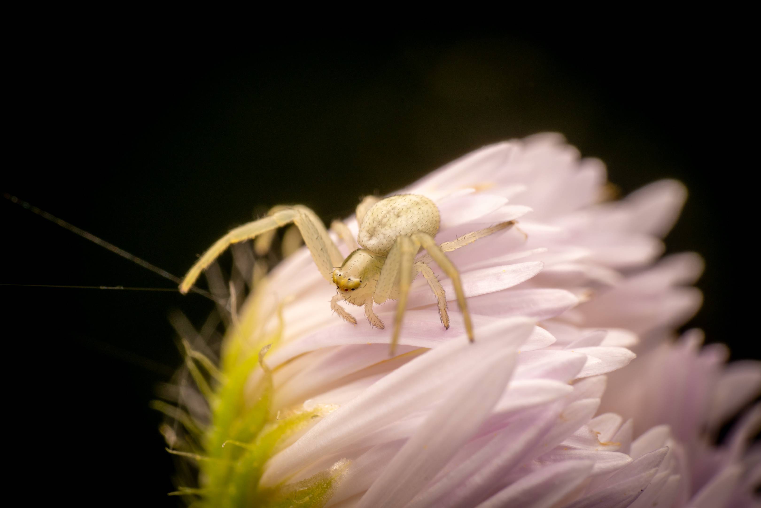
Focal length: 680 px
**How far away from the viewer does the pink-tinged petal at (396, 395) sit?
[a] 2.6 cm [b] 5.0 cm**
a

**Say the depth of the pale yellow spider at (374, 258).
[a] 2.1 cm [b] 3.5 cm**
b

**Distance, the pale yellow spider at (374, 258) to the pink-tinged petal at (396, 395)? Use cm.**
1.0 cm

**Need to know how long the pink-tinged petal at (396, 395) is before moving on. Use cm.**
1.2 cm

